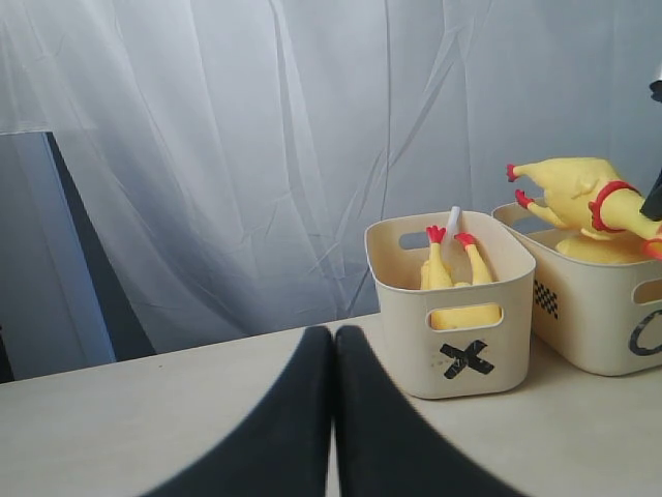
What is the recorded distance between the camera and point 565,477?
460 mm

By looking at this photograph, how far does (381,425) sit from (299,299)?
2.903 feet

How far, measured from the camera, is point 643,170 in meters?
0.922

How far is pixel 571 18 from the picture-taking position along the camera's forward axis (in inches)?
32.12

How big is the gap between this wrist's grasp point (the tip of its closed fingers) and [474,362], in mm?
475

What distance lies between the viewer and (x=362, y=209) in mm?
886

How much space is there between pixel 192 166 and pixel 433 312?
504 millimetres

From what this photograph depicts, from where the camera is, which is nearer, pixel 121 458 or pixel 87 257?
pixel 121 458

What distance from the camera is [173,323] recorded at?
101.2cm

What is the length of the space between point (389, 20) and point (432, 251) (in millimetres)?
361

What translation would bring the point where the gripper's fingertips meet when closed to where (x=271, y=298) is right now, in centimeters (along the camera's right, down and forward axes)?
(-11.1, 10.6, 83.4)

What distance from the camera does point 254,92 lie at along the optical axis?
806mm

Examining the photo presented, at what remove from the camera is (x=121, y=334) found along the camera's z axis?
39.75 inches

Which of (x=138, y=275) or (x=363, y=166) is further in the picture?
(x=138, y=275)

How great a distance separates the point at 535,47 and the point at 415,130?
0.751 feet

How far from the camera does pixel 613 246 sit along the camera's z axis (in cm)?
58.2

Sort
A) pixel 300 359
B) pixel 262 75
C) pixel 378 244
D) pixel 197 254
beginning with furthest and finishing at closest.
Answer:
1. pixel 197 254
2. pixel 262 75
3. pixel 378 244
4. pixel 300 359

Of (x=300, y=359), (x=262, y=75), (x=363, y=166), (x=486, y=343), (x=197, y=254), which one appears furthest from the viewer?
(x=197, y=254)

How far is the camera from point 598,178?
21.73 inches

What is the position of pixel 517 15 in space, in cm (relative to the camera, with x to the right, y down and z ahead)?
(29.4, -32.8, 80.5)

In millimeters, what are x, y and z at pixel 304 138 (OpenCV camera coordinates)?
(-41, -142, 834)

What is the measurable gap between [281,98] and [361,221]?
249 millimetres

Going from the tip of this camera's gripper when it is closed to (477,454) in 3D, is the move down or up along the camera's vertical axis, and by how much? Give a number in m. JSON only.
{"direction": "down", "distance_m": 0.190}

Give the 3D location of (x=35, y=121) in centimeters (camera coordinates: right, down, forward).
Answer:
(-48.0, -16.9, 84.1)

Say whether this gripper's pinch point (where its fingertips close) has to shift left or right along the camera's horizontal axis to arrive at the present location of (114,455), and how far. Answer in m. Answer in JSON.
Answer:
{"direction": "left", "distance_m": 0.236}

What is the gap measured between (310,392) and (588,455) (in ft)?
1.644

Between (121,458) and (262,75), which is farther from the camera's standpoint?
(262,75)
